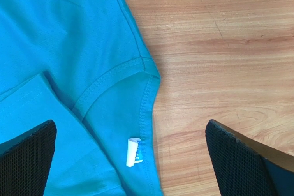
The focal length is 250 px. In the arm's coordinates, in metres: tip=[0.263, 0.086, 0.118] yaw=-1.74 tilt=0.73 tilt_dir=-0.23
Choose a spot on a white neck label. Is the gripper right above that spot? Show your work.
White neck label: at (134, 151)
Going straight down, the gripper lands at: (127, 95)
Error right in the picture ≈ 0.005 m
Error up in the picture ≈ -0.058 m
Picture right, in the arm's axes = (cos(yaw), sin(yaw)) = (cos(-1.74), sin(-1.74)) = (-0.168, -0.986)
Picture up, in the arm's axes = (-sin(yaw), cos(yaw)) = (0.986, -0.168)
Move = error right × picture right + error up × picture up = 0.005 × (-0.168, -0.986) + (-0.058) × (0.986, -0.168) = (-0.058, 0.005) m
Goal = tip + move = (0.263, 0.086) + (-0.058, 0.005) = (0.205, 0.091) m
Distance to move = √((-0.058)² + 0.005²) = 0.058 m
Lined up (within 0.02 m)? 0.058 ≥ 0.02, so no
